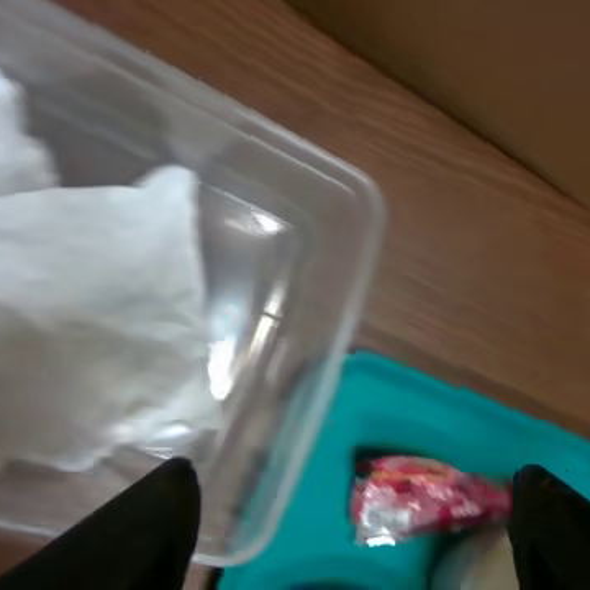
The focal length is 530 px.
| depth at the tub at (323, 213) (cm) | 29 |
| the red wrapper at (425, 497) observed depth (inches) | 14 |
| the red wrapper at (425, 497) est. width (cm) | 5 |
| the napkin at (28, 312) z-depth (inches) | 11 |
